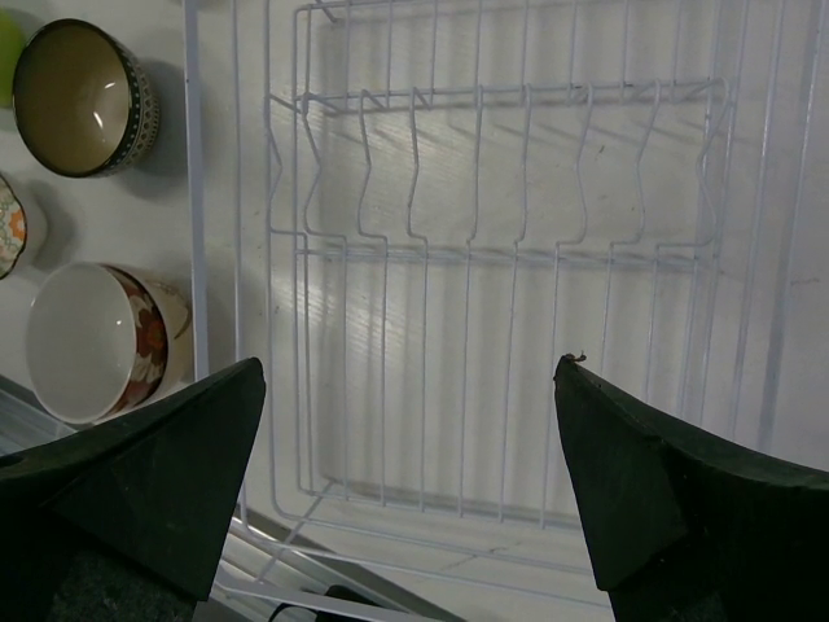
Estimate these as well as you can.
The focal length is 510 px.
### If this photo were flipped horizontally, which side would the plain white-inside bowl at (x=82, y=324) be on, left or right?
right

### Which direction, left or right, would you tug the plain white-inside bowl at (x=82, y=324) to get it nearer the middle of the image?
right

